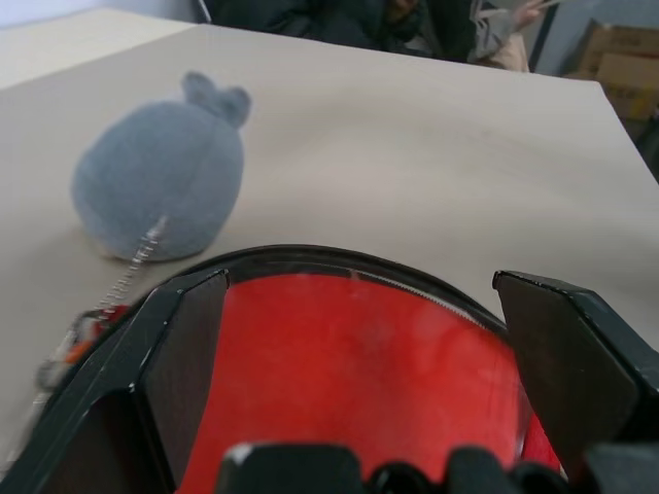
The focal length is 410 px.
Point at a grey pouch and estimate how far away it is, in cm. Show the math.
Position in the image: (159, 195)
Opposite edges: (127, 260), (197, 72)
Span in the image = sqrt((197 - 127)^2 + (260 - 72)^2) = 201 px
True span: about 10.2 cm
Distance = focal length * true span / span in the image = 410 * 10.2 / 201 = 20.8 cm
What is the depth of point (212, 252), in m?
0.233
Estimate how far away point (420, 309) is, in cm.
18.5
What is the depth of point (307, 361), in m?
0.169
